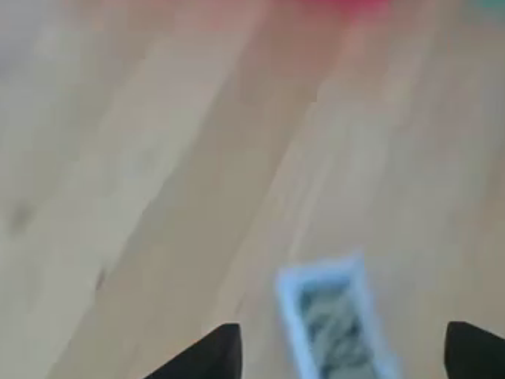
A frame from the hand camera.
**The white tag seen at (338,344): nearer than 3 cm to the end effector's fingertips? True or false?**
false

